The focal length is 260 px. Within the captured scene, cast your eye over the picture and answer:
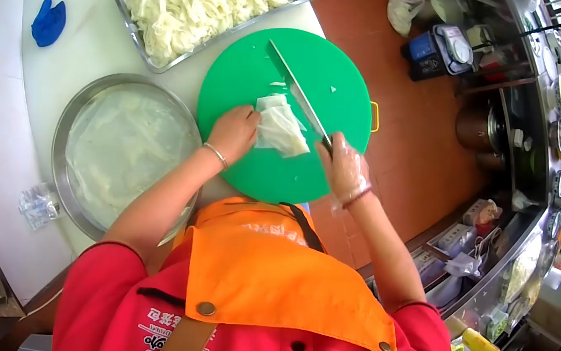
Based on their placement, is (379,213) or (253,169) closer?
(379,213)

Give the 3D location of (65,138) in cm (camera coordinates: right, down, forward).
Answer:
(-57.6, -8.8, 50.6)

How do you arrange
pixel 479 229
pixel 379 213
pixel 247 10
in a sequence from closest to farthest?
pixel 379 213 < pixel 247 10 < pixel 479 229

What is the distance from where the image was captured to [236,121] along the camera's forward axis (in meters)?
0.48

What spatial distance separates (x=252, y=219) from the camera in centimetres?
43.4

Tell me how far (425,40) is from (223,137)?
1.46m

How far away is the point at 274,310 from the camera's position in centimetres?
19.3

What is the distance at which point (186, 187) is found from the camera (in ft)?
1.35

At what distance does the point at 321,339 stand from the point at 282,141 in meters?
0.44

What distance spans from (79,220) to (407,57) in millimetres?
1841

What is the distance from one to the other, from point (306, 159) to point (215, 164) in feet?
0.73

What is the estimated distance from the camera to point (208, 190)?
0.56 m

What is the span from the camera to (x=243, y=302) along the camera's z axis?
0.20m

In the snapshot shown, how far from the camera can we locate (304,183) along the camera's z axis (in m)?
0.60

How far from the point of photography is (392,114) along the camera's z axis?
1.46 m

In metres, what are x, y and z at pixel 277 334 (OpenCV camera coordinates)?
(-0.001, 0.137, 0.191)

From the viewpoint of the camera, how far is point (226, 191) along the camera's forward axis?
576 mm

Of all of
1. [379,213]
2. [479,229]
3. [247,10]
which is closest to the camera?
[379,213]

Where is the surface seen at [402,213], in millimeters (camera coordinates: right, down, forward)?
(800, 258, 1551)

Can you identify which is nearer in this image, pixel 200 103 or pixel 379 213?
pixel 379 213

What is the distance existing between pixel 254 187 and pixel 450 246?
153.2cm

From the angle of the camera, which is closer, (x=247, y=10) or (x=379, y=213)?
(x=379, y=213)

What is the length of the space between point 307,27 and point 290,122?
26.7 centimetres
